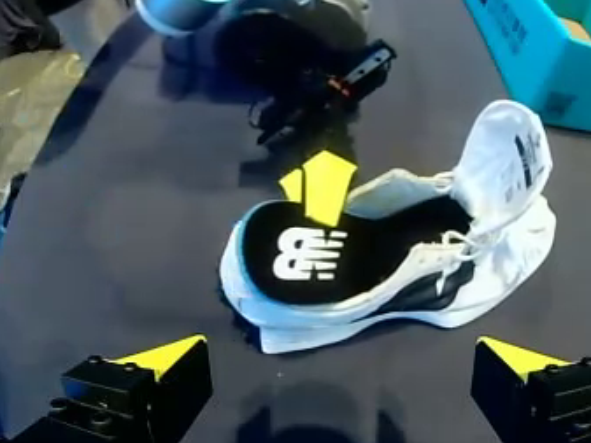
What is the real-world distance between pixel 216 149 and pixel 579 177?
0.436 meters

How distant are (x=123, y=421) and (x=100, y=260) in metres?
0.307

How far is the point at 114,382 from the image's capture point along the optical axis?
0.078 metres

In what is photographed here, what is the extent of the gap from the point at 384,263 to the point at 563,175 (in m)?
0.306

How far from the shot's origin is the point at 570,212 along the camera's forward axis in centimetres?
33.1

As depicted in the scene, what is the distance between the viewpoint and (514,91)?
408 mm

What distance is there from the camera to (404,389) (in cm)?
26.5

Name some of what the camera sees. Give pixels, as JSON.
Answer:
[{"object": "shoe", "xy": [495, 217]}]

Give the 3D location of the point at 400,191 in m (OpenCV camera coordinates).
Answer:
(0.071, -0.020, 0.242)

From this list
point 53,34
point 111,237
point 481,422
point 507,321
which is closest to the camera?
point 481,422

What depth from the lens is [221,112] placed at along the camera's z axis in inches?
16.51

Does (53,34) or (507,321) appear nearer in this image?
(507,321)

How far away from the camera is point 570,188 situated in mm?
346

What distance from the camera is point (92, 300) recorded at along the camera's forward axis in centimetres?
31.4

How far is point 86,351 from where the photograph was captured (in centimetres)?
29.0

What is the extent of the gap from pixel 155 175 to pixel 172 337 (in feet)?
0.573

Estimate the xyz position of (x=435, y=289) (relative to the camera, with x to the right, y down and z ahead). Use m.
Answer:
(0.098, 0.049, 0.243)

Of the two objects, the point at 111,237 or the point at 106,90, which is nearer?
the point at 111,237
